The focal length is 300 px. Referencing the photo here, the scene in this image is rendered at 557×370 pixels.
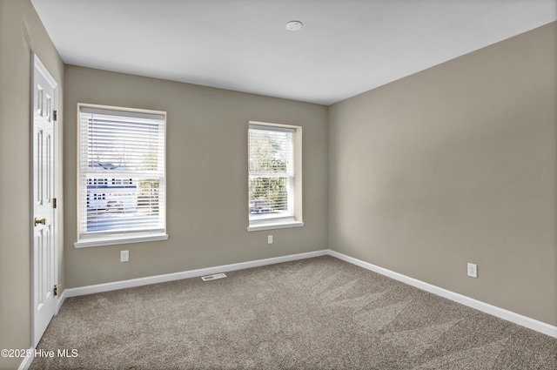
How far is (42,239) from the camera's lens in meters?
2.36

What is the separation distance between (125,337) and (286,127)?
133 inches

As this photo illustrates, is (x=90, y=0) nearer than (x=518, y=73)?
Yes

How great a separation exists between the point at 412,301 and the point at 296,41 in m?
2.80

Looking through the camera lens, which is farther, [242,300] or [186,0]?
[242,300]

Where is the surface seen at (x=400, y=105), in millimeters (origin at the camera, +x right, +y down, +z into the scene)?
(1507, -976, 3645)

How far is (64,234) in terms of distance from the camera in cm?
314

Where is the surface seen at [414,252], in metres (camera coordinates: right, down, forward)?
(1.61, 0.80, 3.49)

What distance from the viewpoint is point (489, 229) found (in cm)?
279

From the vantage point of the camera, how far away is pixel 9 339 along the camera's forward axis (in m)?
1.69

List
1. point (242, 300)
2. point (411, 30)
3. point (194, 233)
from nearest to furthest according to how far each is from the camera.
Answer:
point (411, 30), point (242, 300), point (194, 233)

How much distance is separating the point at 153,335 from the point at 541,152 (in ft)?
11.5

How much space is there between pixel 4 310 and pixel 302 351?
1.85 meters

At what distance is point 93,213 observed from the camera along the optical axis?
3359 millimetres

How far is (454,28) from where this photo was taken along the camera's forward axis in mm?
2447

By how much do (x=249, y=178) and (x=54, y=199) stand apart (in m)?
2.29

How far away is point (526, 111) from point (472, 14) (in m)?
0.96

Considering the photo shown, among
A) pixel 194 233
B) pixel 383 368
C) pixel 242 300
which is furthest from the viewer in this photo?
pixel 194 233

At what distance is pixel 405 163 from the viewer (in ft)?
11.8

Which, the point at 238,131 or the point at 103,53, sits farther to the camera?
the point at 238,131

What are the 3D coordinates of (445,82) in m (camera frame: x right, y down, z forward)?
(1.77, -1.09, 3.14)

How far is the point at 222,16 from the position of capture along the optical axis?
89.0 inches

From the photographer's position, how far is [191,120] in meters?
3.78
